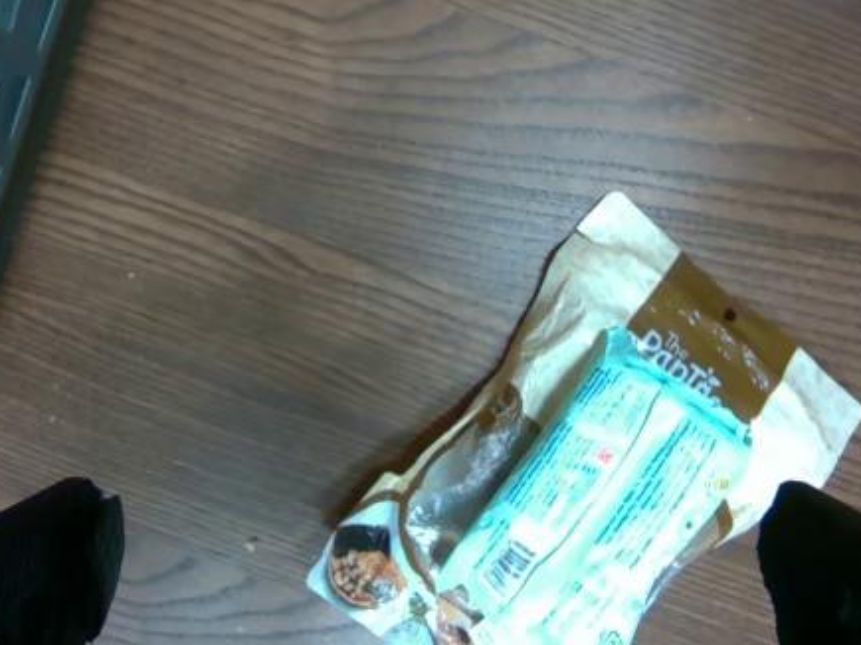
Relative to the end effector, the barcode at pixel 509,566 falls on the right.
Ignoring sideways offset, the barcode at pixel 509,566 is ahead of the fingertips along the gripper's pointing direction by 11 centimeters.
